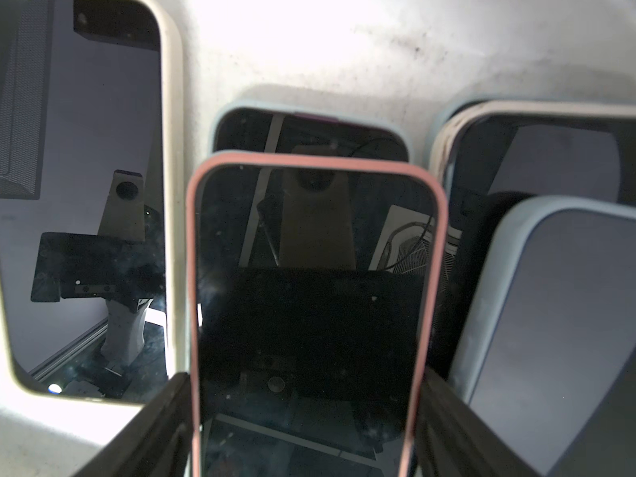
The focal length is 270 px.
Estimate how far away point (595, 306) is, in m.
0.088
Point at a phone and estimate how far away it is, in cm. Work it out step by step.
Pixel: (313, 293)
Edges: (190, 313), (432, 314)
Apparent span = √((432 - 190)² + (314 - 313)²) = 242 px
Real span ≈ 7.5 cm
Distance from the camera = focal length × real span / apparent span = 270 × 7.5 / 242 = 8.4 cm
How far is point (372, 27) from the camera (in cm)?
9.5
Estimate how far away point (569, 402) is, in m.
0.094
